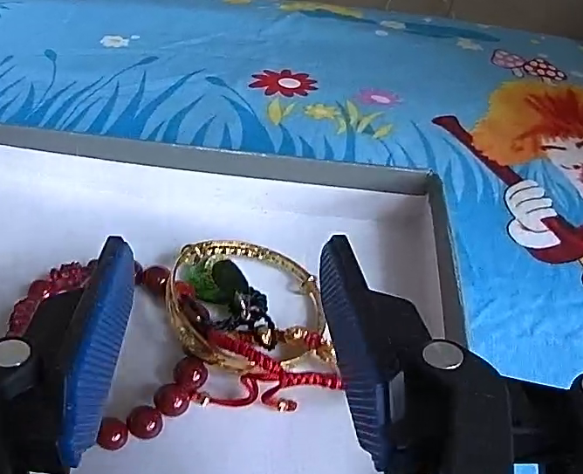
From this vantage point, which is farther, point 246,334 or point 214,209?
point 214,209

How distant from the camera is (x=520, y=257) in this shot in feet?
0.78

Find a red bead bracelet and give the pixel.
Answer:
(161,407)

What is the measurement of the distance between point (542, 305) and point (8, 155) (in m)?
0.26

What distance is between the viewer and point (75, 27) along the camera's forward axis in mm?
352

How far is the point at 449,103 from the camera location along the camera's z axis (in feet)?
1.05

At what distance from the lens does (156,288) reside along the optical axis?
202 millimetres

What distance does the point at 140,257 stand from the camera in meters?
0.22

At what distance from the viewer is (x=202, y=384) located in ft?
0.58

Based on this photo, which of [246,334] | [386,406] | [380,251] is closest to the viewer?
[386,406]

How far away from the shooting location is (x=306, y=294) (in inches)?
8.39

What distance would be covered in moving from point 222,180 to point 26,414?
0.17 metres

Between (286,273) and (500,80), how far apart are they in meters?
0.23

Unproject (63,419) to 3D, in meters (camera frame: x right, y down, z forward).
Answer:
(-0.032, 0.028, 0.071)

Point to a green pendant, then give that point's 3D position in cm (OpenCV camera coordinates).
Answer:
(220, 278), at (-2.5, 1.5, 19.4)

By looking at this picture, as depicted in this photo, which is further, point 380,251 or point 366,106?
point 366,106

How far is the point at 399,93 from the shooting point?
324 mm

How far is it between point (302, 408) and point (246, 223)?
86mm

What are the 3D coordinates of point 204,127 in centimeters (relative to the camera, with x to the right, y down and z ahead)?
(-4.7, -5.9, 28.5)
